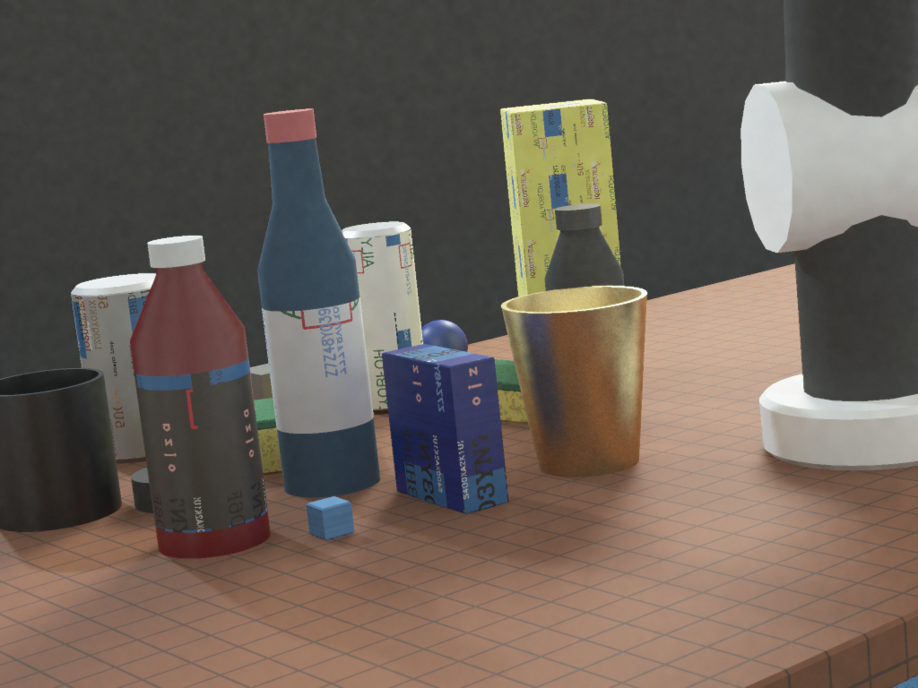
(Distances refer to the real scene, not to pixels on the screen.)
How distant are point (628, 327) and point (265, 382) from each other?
0.353 meters

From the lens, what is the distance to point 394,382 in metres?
1.055

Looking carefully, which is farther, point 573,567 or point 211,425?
point 211,425

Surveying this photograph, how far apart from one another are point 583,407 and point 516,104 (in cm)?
95.8

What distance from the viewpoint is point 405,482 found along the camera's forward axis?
41.96 inches

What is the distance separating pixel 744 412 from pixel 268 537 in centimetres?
35.3

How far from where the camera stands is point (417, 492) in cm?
105.6

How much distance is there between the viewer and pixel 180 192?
171.2 centimetres

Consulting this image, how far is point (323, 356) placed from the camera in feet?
3.504

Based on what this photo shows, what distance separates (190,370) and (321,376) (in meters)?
0.124

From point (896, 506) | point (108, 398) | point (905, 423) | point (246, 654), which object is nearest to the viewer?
point (246, 654)

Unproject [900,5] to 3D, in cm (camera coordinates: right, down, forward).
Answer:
(24.4, -18.7, 98.8)

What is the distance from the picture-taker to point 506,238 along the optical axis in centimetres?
197.0

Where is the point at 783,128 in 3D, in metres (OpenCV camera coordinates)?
(0.181, -0.120, 0.995)

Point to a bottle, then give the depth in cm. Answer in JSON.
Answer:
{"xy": [313, 325], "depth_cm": 106.4}

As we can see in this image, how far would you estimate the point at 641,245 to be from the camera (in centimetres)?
210.0

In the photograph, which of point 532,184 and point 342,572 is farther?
point 532,184

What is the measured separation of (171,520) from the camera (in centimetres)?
98.3
